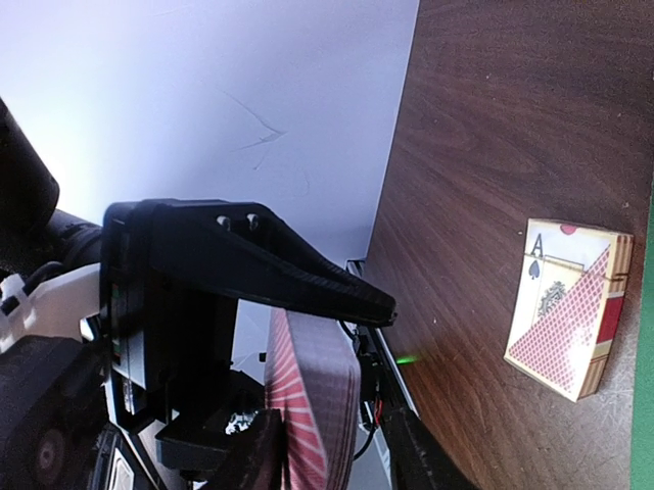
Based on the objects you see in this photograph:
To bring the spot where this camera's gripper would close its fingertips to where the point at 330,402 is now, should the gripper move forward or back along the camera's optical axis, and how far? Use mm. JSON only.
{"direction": "back", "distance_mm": 18}

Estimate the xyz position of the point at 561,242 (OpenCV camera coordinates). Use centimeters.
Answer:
(12.5, 0.0, 16.1)

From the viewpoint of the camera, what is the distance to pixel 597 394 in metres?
0.141

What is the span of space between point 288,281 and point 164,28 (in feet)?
1.450

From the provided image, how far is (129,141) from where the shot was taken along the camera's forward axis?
428mm

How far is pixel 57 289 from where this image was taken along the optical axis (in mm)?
87

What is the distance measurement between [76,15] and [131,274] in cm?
47.8

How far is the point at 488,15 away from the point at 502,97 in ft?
0.273

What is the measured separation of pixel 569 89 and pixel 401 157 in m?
0.253

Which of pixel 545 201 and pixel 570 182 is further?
pixel 545 201

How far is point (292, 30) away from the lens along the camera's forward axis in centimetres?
38.9

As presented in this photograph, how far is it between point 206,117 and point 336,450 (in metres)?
0.459

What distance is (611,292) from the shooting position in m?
0.130

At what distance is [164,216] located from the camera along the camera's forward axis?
98 millimetres

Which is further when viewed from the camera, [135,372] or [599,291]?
[599,291]

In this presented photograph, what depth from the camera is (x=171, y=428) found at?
0.383ft

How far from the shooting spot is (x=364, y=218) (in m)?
0.548

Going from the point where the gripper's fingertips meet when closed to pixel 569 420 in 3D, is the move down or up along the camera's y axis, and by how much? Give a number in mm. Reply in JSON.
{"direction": "down", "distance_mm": 53}

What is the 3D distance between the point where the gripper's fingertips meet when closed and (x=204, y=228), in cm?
7.1

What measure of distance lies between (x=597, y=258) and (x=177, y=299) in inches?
7.46

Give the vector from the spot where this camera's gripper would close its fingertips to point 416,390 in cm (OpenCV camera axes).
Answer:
(9.0, 10.6, 25.3)

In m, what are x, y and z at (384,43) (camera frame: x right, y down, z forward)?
(0.070, -0.266, 0.407)

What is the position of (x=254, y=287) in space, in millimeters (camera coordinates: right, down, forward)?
(-23, 13, 100)

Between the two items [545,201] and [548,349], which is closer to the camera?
[548,349]

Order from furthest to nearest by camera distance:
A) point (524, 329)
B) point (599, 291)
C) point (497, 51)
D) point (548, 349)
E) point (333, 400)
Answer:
point (497, 51), point (524, 329), point (548, 349), point (599, 291), point (333, 400)

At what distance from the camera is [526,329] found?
7.16 inches

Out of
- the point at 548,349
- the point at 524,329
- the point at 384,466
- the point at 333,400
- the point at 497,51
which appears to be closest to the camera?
the point at 333,400
